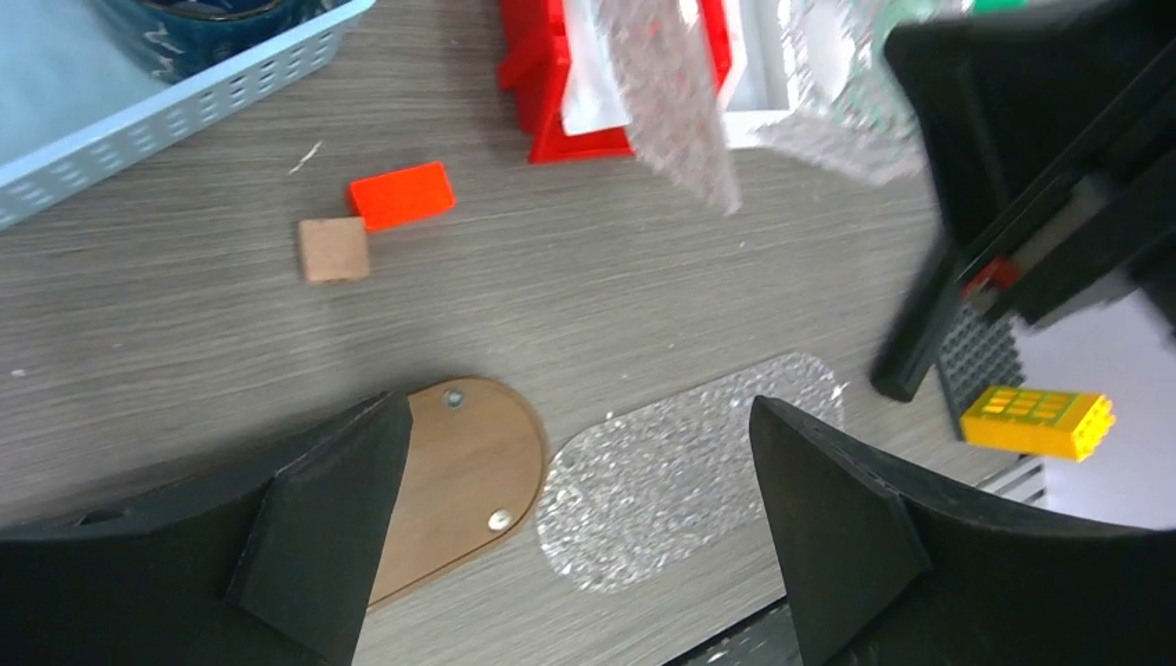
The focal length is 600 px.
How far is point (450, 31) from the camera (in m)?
0.354
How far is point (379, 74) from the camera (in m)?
0.335
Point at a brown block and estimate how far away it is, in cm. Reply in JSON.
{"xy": [333, 250], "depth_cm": 29.7}
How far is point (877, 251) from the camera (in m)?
0.548
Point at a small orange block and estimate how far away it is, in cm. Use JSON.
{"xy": [404, 194], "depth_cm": 31.8}
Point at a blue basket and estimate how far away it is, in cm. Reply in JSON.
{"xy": [167, 113], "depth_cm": 23.8}
